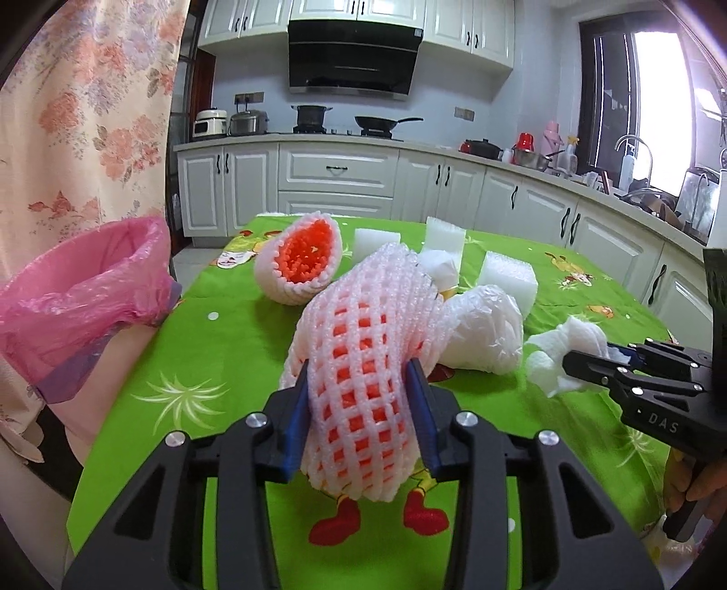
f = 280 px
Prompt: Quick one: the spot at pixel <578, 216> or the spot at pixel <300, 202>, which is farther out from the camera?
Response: Given the spot at pixel <300, 202> and the spot at pixel <578, 216>, the farther one from the lens is the spot at pixel <300, 202>.

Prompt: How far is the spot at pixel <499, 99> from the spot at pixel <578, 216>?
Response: A string stretched from the spot at pixel <499, 99> to the spot at pixel <578, 216> would measure 155.0 cm.

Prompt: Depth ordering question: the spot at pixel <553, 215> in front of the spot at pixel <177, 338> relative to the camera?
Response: no

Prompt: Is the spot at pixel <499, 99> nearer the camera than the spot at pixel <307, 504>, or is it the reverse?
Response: For the spot at pixel <499, 99> versus the spot at pixel <307, 504>, closer to the camera is the spot at pixel <307, 504>.

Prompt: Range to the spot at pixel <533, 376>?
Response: The depth of the spot at pixel <533, 376> is 17.9 cm.

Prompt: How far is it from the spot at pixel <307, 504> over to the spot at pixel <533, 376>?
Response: Between the spot at pixel <307, 504> and the spot at pixel <533, 376>, the distance is 17.8 cm.

